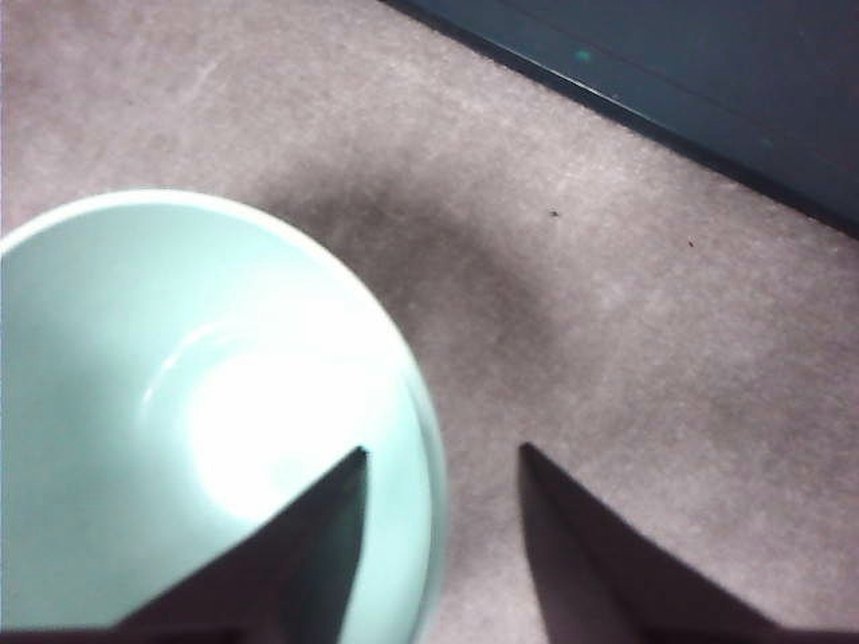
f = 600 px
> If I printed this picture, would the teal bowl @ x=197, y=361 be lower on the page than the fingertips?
No.
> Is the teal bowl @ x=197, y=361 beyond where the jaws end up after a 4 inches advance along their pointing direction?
no
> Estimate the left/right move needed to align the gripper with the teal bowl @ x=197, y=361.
It comes to 6.8 centimeters to the left.
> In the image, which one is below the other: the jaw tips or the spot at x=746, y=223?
The jaw tips appear below the spot at x=746, y=223 in the image.
